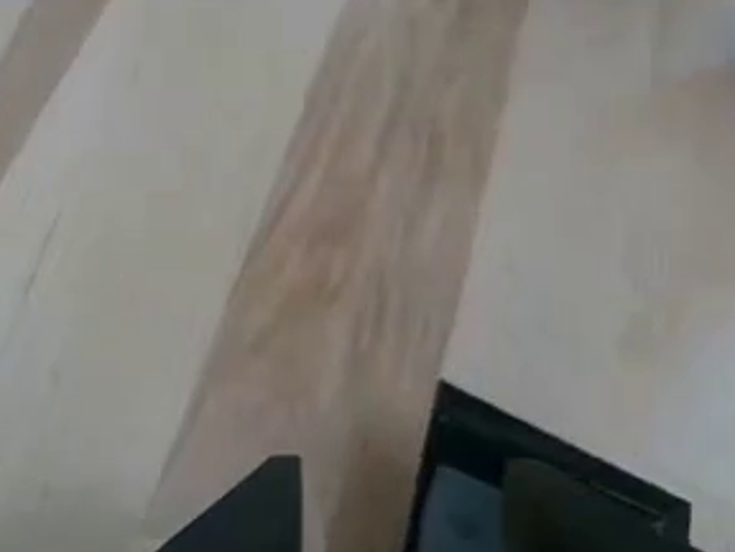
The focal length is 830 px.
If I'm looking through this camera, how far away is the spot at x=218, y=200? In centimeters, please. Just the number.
16.9

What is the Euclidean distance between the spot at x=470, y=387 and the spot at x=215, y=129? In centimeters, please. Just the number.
7.7

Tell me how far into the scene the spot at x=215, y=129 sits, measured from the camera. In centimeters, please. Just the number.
17.6

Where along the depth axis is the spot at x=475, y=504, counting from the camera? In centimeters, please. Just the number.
15.7

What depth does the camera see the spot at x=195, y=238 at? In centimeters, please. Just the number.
16.3

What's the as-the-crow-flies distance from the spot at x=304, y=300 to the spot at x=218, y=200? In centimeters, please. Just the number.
2.7

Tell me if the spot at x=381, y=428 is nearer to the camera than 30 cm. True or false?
True

